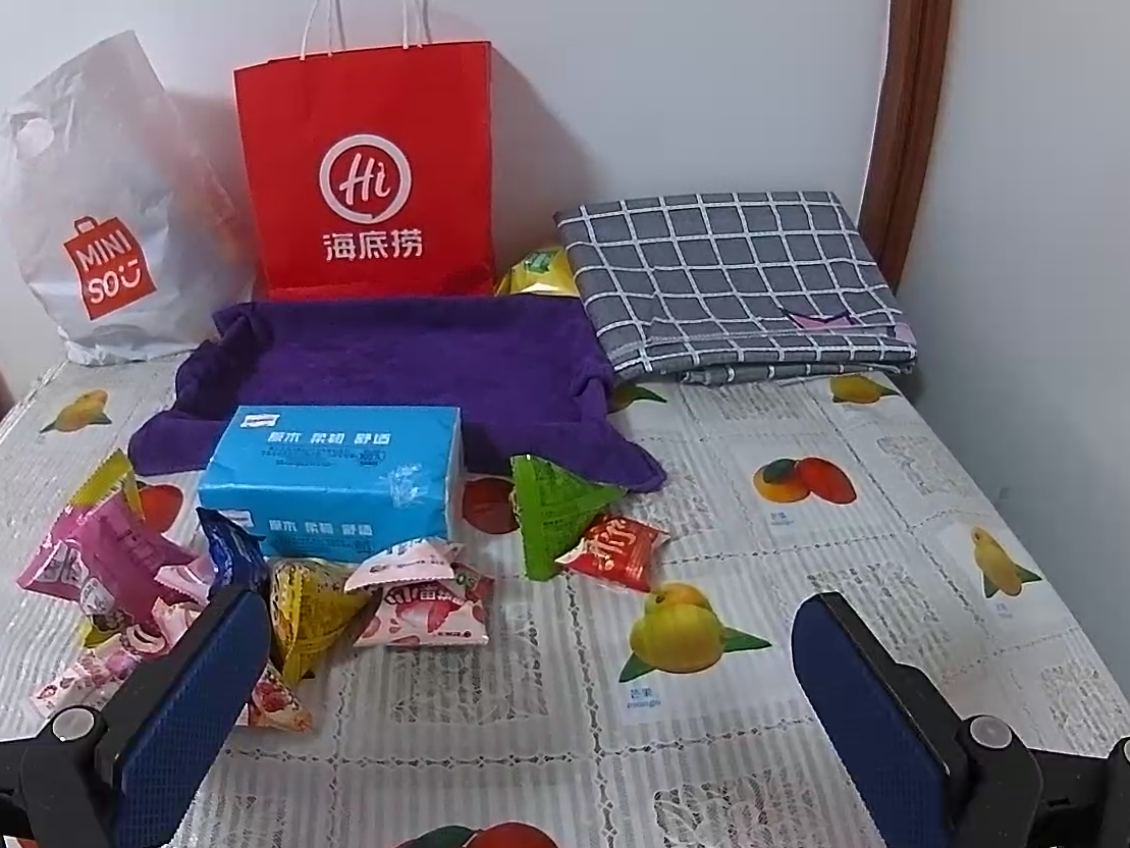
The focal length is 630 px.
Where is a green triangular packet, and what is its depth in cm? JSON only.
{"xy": [554, 512], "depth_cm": 35.3}
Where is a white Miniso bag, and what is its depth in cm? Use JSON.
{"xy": [111, 221], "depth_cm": 46.6}
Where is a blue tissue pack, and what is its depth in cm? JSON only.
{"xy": [335, 481], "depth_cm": 33.8}
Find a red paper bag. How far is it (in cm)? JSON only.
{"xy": [371, 170], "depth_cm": 51.2}
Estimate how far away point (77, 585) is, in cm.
27.3
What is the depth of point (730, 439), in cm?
46.5
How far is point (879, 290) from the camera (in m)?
0.601
